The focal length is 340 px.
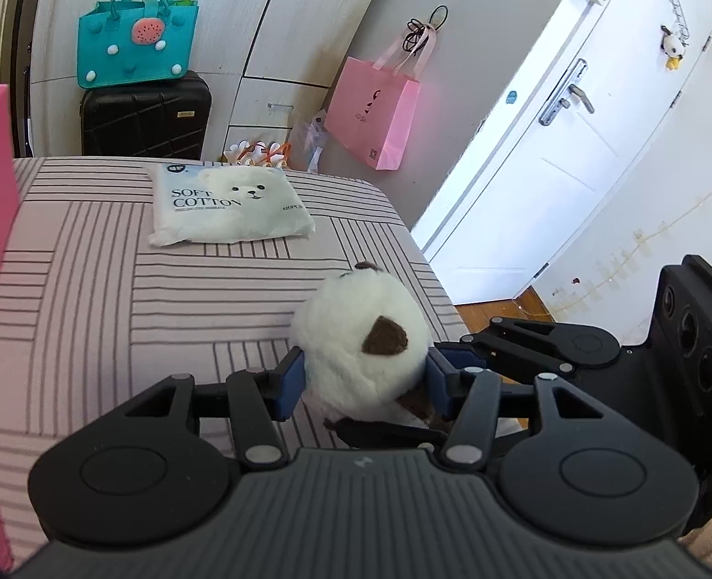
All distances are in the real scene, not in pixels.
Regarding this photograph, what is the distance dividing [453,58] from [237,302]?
31.25 inches

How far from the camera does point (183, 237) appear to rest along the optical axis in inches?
8.93

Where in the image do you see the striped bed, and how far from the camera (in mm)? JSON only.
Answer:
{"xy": [107, 314], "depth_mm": 177}

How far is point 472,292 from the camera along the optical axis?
1330 mm

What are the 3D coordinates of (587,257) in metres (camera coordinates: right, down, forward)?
(1.059, -0.138, 1.299)

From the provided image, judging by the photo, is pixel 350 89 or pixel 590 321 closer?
pixel 350 89

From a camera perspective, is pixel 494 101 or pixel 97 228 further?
pixel 494 101

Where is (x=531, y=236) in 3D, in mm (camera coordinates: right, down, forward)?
(650, -193, 1144)

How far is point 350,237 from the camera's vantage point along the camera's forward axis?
1.087 feet

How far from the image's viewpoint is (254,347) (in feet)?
0.70

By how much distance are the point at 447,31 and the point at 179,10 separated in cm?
66.3

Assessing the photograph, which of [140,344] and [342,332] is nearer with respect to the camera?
[342,332]

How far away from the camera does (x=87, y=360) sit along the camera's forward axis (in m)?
0.15

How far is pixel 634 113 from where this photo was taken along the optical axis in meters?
0.77

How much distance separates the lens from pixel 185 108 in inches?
26.89

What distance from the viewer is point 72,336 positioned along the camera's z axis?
0.508 feet

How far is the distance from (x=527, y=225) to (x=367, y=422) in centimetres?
113.7

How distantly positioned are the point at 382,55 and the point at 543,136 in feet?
1.63
